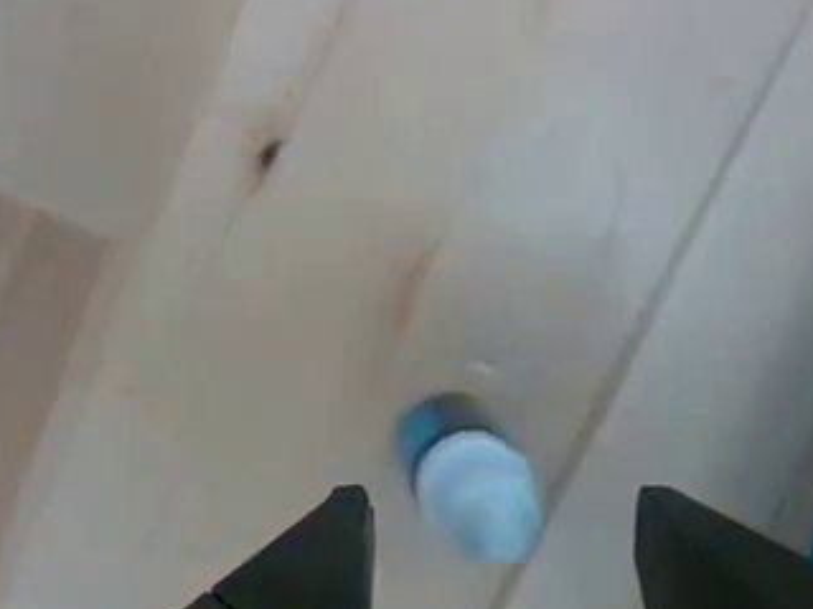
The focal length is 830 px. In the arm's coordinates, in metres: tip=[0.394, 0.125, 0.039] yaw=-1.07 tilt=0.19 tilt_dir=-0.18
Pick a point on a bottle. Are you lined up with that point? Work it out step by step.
Bottle: at (471, 485)
Going straight down, the gripper lands at: (476, 465)
Error right in the image ~ -0.001 m
Error up in the image ~ -0.003 m
Image right, in the arm's axes = (cos(yaw), sin(yaw)) = (cos(-1.07), sin(-1.07)) = (0.480, -0.877)
Image up, in the arm's axes = (-sin(yaw), cos(yaw)) = (0.877, 0.480)
Move = error right * image right + error up * image up = -0.001 * (0.480, -0.877) + (-0.003) * (0.877, 0.480) = (-0.003, -0.001) m
Target = tip + move = (0.394, 0.125) + (-0.003, -0.001) = (0.391, 0.124) m
Length of the move = sqrt((-0.003)**2 + (-0.001)**2) = 0.003 m
Lined up (within 0.02 m)? 0.003 < 0.02, so yes
